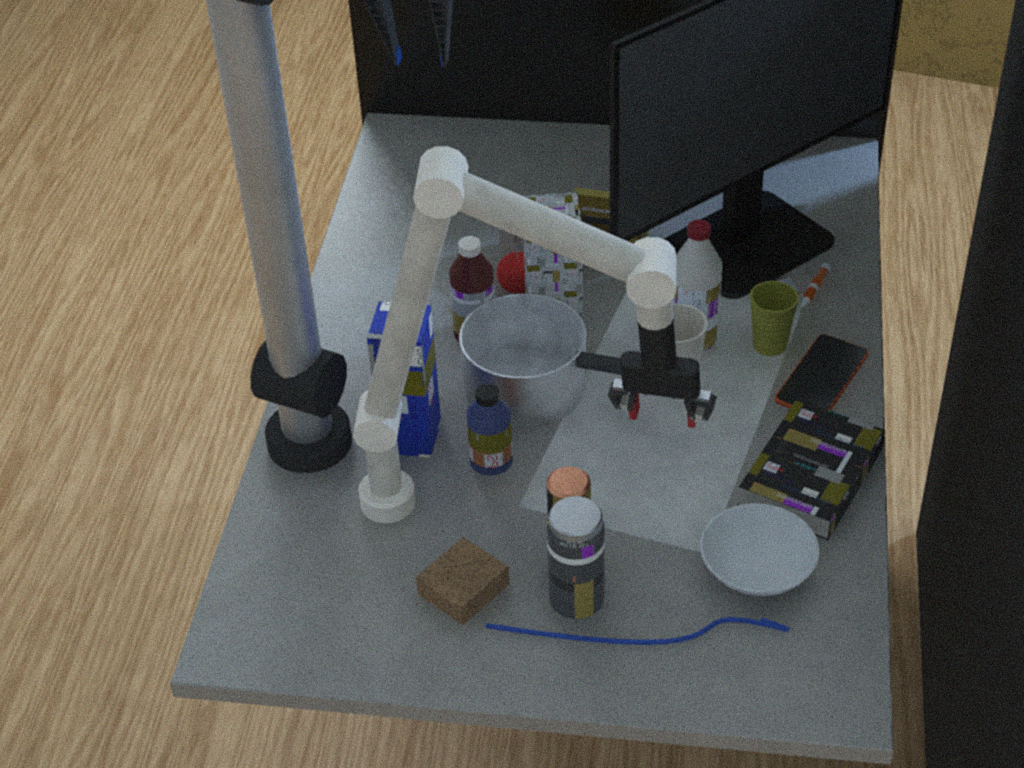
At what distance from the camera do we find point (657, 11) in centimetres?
266.6

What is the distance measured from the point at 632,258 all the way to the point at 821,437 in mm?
494

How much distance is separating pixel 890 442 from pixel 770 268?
117.4cm

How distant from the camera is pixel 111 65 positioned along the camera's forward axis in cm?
474.1

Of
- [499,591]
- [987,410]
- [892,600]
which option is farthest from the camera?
[892,600]

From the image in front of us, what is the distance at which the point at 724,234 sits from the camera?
257.0cm

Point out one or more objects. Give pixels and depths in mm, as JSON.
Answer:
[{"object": "monitor", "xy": [739, 119], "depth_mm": 2396}, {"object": "jar", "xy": [576, 557], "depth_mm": 1995}]

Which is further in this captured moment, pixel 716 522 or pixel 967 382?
pixel 967 382

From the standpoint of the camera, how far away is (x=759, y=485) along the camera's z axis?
7.151ft

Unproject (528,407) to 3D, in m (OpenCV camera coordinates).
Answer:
(0.022, 0.031, 2.288)

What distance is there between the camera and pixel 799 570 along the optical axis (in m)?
2.10

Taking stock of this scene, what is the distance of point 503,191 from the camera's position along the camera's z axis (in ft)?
6.11

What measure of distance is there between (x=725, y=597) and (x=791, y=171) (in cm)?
87.5

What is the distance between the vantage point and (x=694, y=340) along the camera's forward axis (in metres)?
2.28

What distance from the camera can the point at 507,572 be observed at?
2.10m

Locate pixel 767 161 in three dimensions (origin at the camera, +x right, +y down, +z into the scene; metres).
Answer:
(0.367, -0.320, 2.489)

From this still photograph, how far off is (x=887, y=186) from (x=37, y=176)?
6.962 feet

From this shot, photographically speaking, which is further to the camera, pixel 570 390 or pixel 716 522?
pixel 570 390
